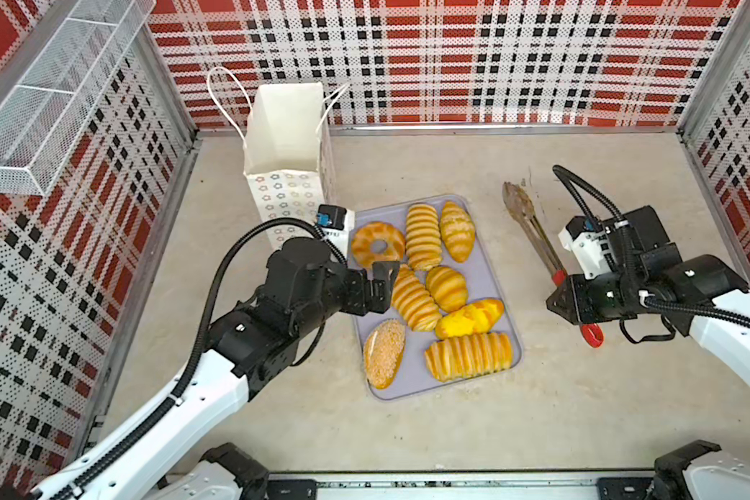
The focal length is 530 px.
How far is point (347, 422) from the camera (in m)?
0.83
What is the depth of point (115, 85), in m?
1.00
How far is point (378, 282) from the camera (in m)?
0.70
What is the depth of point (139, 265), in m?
1.06
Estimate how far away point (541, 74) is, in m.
1.18
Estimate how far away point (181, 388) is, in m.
0.50
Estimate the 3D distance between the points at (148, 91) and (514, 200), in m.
0.80
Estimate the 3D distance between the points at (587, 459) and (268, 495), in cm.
47.3
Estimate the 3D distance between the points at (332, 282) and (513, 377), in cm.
38.0
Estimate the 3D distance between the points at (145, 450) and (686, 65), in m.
1.17
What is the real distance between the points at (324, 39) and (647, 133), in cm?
77.1
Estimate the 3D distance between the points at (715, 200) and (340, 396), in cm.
89.5
